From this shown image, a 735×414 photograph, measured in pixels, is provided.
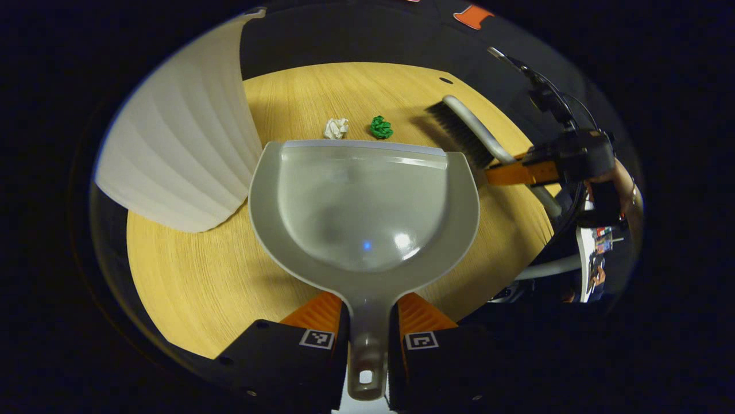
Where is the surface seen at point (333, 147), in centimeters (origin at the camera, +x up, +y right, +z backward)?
(6.6, -3.2, -16.1)

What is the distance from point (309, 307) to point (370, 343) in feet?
0.15

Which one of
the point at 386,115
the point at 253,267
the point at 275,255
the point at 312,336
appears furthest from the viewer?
the point at 386,115

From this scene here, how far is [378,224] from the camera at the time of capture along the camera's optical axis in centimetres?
15.8

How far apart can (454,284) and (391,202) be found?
140 millimetres

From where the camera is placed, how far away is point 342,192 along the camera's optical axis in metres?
0.16

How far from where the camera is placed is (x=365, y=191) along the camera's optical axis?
164 millimetres

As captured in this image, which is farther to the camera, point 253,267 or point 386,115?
point 386,115

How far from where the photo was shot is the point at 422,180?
0.17 meters

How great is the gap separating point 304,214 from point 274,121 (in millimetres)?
208

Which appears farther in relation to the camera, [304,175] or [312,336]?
[304,175]

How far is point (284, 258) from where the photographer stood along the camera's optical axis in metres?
0.12

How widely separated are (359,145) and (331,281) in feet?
0.45

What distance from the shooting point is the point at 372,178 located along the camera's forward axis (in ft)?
0.55

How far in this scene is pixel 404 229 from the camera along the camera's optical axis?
15.8cm

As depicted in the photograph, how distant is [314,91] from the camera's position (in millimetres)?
287

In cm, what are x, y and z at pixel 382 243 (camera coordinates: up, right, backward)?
(-3.4, 1.3, -15.4)
